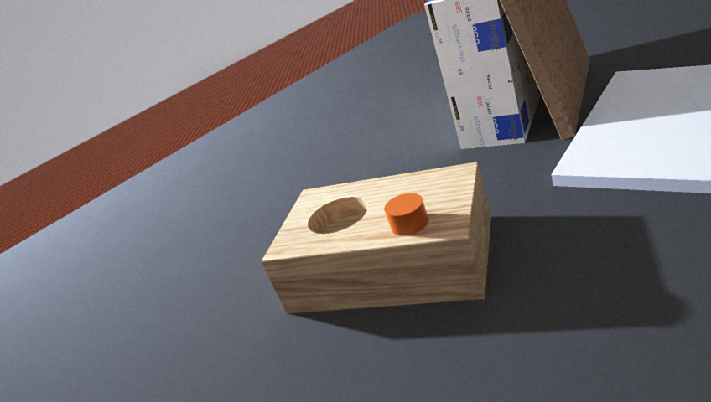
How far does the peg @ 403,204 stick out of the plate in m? 0.013 m.
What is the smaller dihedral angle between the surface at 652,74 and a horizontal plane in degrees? 0°.
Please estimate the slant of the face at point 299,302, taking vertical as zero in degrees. 0°.
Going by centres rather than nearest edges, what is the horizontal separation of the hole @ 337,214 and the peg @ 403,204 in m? 0.052 m.
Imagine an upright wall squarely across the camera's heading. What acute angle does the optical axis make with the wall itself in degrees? 62°.
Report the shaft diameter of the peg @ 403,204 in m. 0.021 m.
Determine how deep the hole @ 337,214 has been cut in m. 0.014 m.
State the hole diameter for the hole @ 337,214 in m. 0.038 m.
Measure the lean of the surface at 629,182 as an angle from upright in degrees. 0°.
